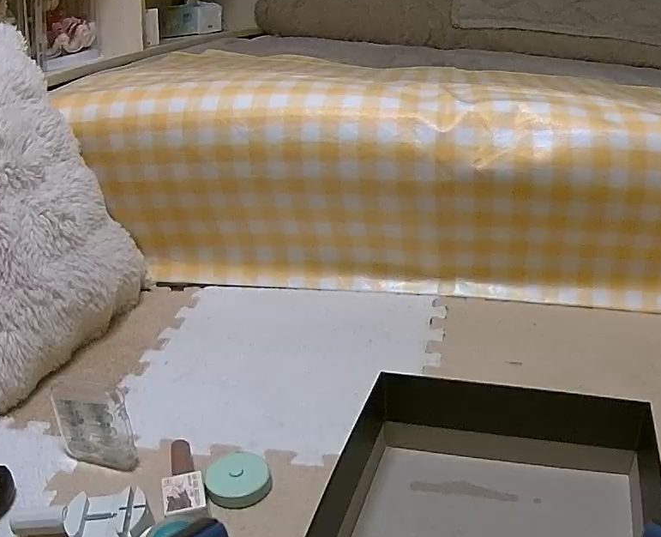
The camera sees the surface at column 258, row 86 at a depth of 68.8 centimeters.
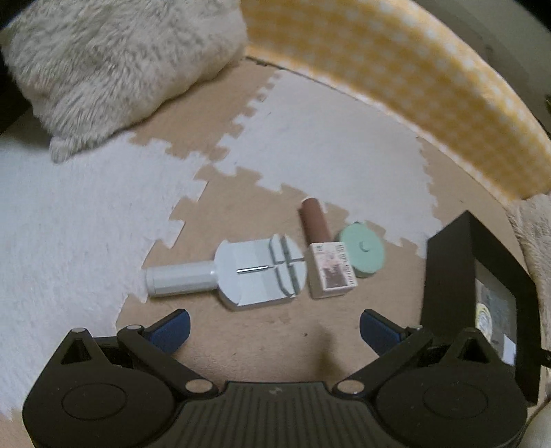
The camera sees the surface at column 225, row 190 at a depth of 22.2 centimeters.
